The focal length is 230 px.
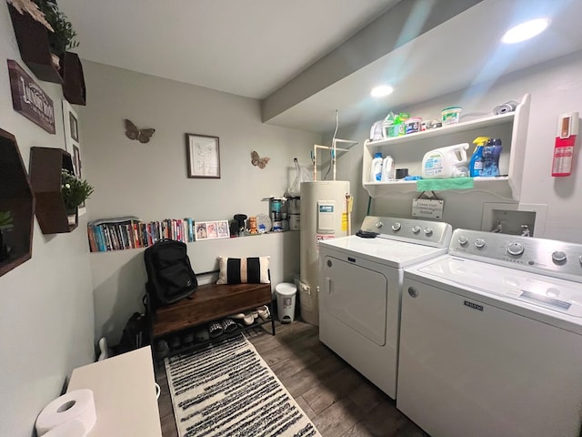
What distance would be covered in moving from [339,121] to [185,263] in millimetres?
2258

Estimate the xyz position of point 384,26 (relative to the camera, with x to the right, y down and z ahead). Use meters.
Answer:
(0.55, -1.12, 1.35)

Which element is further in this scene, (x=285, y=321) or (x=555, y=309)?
(x=285, y=321)

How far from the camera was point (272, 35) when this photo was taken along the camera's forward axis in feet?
5.00

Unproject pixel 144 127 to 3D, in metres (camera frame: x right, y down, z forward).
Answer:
(-1.33, -0.82, 2.08)

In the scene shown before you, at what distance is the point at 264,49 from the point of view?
167cm

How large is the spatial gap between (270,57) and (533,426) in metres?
2.55

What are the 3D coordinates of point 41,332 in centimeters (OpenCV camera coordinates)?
(-87, 40, 80)

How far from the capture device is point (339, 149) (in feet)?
9.14

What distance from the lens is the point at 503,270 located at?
4.45ft

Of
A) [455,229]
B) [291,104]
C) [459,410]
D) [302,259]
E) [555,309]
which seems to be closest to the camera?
[555,309]

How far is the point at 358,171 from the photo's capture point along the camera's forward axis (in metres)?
2.70

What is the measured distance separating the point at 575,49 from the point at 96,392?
2.93 metres

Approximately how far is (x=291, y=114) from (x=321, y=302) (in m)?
1.89

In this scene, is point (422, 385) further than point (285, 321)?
No

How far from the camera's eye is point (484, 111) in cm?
168

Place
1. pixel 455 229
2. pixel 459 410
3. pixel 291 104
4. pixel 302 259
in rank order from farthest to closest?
pixel 302 259 > pixel 291 104 > pixel 455 229 > pixel 459 410

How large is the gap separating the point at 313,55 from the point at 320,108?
0.55 m

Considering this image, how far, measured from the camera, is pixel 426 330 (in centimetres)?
130

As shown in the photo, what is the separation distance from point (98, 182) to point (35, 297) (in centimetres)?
148

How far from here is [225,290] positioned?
2184mm

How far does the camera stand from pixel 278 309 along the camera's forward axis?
260cm
